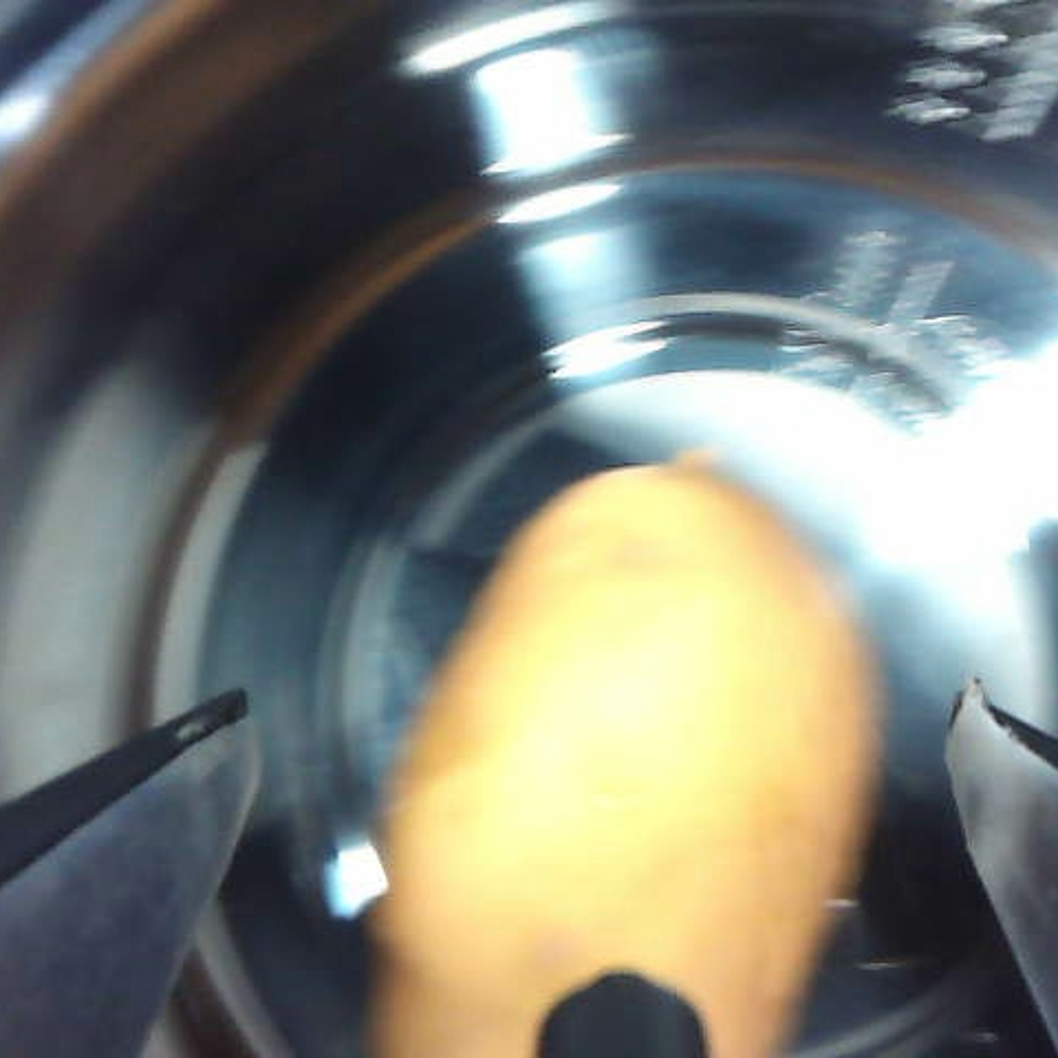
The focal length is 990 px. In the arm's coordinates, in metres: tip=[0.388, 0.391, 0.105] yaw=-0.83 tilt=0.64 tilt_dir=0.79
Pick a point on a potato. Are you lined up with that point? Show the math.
Potato: pixel (633, 772)
Where the gripper would land if it went straight down: (605, 717)
Gap right in the picture ≈ 0.004 m
Gap up in the picture ≈ -0.008 m
Picture right, in the arm's axes = (cos(yaw), sin(yaw)) = (cos(-0.83), sin(-0.83)) = (0.675, -0.738)
Picture up, in the arm's axes = (-sin(yaw), cos(yaw)) = (0.738, 0.675)
Move = gap right × picture right + gap up × picture up = 0.004 × (0.675, -0.738) + (-0.008) × (0.738, 0.675) = (-0.003, -0.008) m
New position = tip + move = (0.388, 0.391) + (-0.003, -0.008) = (0.385, 0.383) m
Distance to move = √((-0.003)² + (-0.008)²) = 0.009 m
Lined up (within 0.02 m)? 0.009 < 0.02, so yes
